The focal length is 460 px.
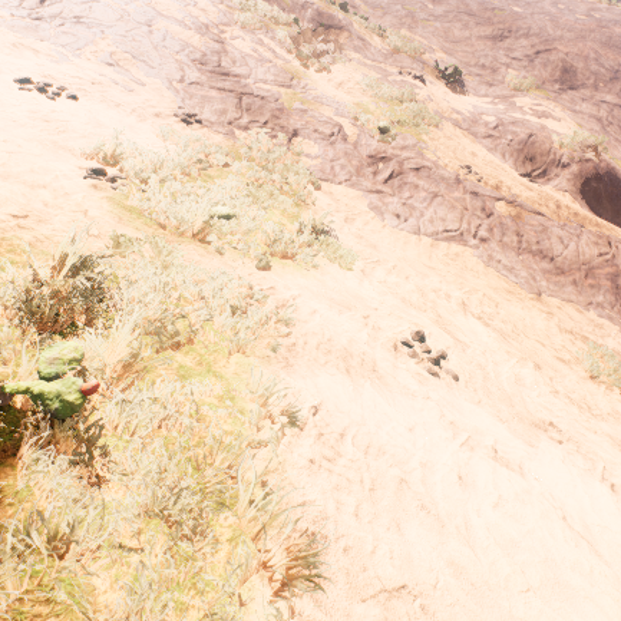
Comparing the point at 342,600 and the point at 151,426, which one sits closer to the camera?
the point at 342,600

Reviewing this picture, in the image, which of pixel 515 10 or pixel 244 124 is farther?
pixel 515 10

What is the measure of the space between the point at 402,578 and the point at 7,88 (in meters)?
6.59

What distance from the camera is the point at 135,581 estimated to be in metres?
1.72

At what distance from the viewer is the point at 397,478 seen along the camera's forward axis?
2.62 m

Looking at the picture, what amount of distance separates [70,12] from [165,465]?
844cm

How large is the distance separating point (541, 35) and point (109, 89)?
45.2 feet

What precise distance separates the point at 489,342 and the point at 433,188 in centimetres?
333

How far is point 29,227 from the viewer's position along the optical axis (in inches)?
136

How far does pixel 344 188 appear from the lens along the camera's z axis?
23.2ft

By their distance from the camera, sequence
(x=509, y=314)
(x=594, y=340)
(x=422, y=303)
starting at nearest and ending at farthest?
(x=422, y=303) → (x=509, y=314) → (x=594, y=340)

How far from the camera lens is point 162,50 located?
7730 mm

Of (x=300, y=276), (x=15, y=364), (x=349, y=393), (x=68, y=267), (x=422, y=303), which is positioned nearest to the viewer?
(x=15, y=364)

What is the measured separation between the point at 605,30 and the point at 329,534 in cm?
1920

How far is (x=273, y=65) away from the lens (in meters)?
8.59

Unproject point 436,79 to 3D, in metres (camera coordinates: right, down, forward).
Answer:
(3.37, -6.18, 11.36)

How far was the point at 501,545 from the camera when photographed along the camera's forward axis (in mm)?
2506

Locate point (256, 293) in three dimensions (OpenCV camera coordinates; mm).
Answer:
(-417, -156, 3761)

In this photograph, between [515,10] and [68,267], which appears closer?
[68,267]

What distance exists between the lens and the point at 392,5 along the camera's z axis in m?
14.0

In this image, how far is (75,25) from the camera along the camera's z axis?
739 cm

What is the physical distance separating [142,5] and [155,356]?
8524 millimetres

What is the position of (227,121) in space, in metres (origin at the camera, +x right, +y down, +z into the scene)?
(-1.30, -3.04, 7.24)
